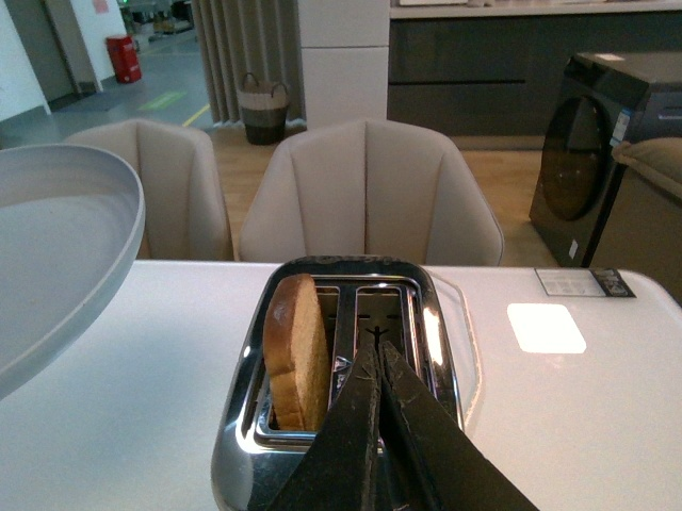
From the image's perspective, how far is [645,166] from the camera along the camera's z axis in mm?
1372

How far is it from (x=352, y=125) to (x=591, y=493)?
0.713 meters

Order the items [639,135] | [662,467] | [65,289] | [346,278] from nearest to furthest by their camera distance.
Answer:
[65,289]
[346,278]
[662,467]
[639,135]

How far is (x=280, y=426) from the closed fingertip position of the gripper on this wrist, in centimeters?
20.4

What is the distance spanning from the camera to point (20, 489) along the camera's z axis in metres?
0.427

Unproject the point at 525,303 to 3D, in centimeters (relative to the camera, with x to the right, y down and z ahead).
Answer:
(28.4, 6.7, 64.9)

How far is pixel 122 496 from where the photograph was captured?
16.45 inches

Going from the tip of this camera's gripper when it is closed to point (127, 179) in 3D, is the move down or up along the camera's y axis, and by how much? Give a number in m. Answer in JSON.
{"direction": "up", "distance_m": 0.069}

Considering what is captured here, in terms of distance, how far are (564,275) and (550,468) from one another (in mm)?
365

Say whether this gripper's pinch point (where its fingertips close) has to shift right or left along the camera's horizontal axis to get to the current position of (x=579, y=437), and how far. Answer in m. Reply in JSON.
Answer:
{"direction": "right", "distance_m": 0.255}

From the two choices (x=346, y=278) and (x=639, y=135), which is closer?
(x=346, y=278)

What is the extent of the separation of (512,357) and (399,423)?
0.539 meters

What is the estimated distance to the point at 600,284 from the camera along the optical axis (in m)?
0.680

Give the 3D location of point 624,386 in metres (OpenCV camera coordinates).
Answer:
(0.351, 0.157, 0.519)

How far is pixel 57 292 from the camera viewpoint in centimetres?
20.7

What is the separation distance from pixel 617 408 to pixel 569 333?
122 millimetres

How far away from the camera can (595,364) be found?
549mm

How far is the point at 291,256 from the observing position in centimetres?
84.7

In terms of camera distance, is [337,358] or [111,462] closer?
[337,358]

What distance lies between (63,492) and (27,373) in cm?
38.2

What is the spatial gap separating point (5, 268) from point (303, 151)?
668 millimetres

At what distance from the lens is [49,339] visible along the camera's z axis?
14.6 cm

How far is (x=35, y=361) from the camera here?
0.145 m

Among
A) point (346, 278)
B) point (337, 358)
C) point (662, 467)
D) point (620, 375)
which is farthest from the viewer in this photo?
point (620, 375)

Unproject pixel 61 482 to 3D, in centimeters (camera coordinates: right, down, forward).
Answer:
(-28.6, 22.8, 43.0)

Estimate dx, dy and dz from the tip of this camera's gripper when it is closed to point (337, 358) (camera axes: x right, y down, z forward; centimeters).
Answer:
(-1.1, 4.8, 20.6)

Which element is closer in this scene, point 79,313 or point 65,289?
point 79,313
